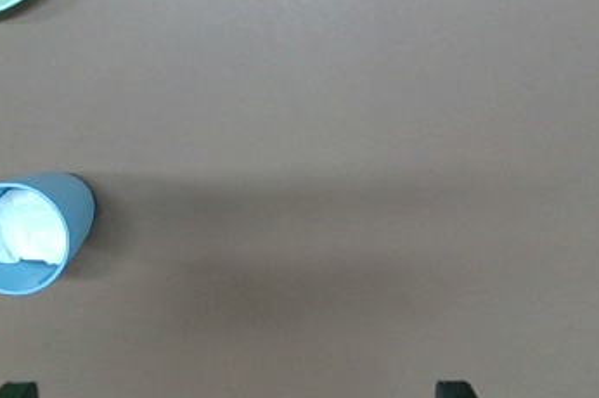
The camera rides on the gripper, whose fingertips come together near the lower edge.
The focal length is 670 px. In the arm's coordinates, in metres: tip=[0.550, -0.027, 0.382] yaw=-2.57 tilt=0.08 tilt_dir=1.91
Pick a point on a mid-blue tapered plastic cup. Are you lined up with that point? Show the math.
Mid-blue tapered plastic cup: pixel (66, 194)
Where the gripper would land: (278, 138)
Offset right in the picture ≈ -0.157 m
Offset up in the picture ≈ -0.029 m
Picture right, in the arm's axes = (cos(yaw), sin(yaw)) = (cos(-2.57), sin(-2.57)) = (-0.841, -0.541)
Picture up, in the arm's axes = (-sin(yaw), cos(yaw)) = (0.541, -0.841)
Move = offset right × picture right + offset up × picture up = -0.157 × (-0.841, -0.541) + (-0.029) × (0.541, -0.841) = (0.116, 0.109) m
New position = tip + move = (0.550, -0.027) + (0.116, 0.109) = (0.666, 0.082) m
Length of the move = √(0.116² + 0.109²) = 0.159 m
Lined up (within 0.02 m)? 0.159 ≥ 0.02, so no
